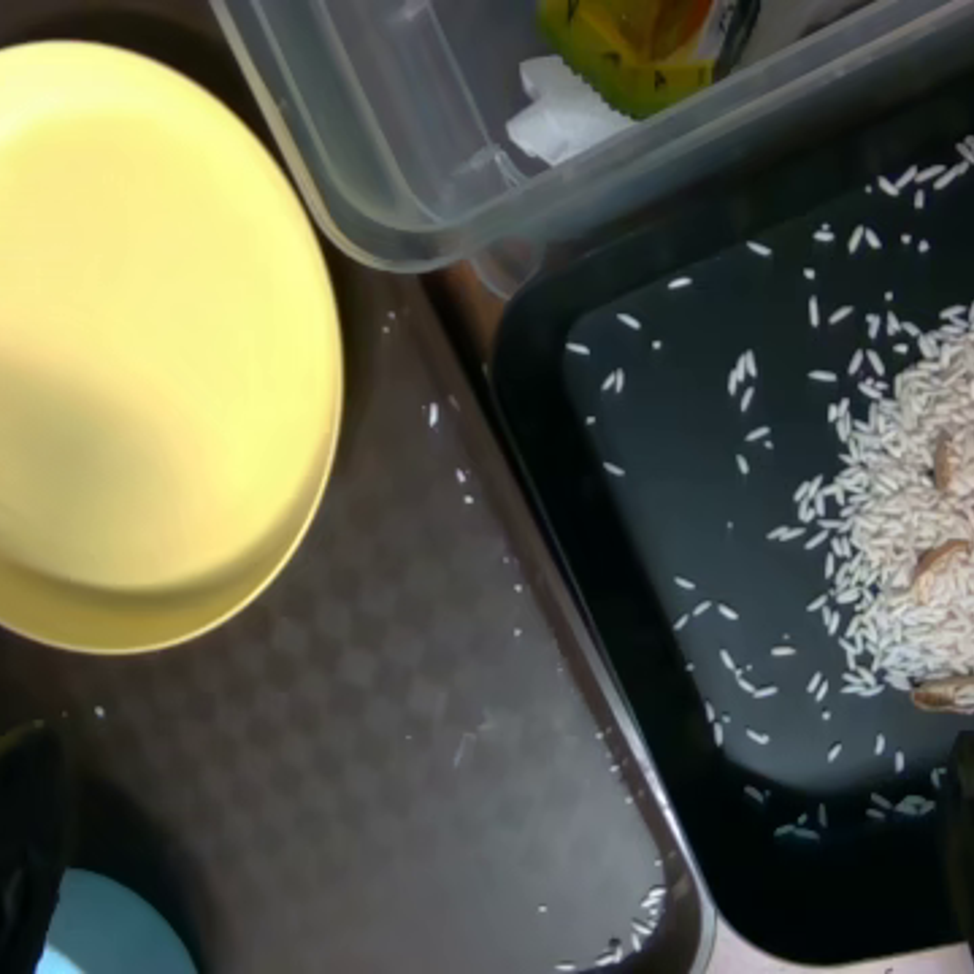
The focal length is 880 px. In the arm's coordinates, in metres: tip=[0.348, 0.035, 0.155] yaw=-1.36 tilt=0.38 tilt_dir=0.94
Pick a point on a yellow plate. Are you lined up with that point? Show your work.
Yellow plate: at (85, 334)
Going straight down, the gripper lands at: (644, 525)
Gap right in the image ≈ -0.181 m
Gap up in the image ≈ 0.053 m
Image right, in the arm's axes = (cos(yaw), sin(yaw)) = (cos(-1.36), sin(-1.36)) = (0.209, -0.978)
Image up, in the arm's axes = (-sin(yaw), cos(yaw)) = (0.978, 0.209)
Move = gap right · image right + gap up · image up = -0.181 · (0.209, -0.978) + 0.053 · (0.978, 0.209) = (0.014, 0.188) m
New position = tip + move = (0.348, 0.035) + (0.014, 0.188) = (0.362, 0.223) m
Length of the move = √(0.014² + 0.188²) = 0.189 m
Lined up (within 0.02 m)? 0.189 ≥ 0.02, so no
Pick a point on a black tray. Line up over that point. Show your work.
Black tray: at (837, 902)
Going straight down, the gripper lands at: (644, 525)
Gap right in the image ≈ 0.058 m
Gap up in the image ≈ -0.106 m
Image right, in the arm's axes = (cos(yaw), sin(yaw)) = (cos(-1.36), sin(-1.36)) = (0.209, -0.978)
Image up, in the arm's axes = (-sin(yaw), cos(yaw)) = (0.978, 0.209)
Move = gap right · image right + gap up · image up = 0.058 · (0.209, -0.978) + (-0.106) · (0.978, 0.209) = (-0.092, -0.079) m
New position = tip + move = (0.348, 0.035) + (-0.092, -0.079) = (0.256, -0.044) m
Length of the move = √((-0.092)² + (-0.079)²) = 0.121 m
Lined up to begin with (within 0.02 m)? 0.121 ≥ 0.02, so no
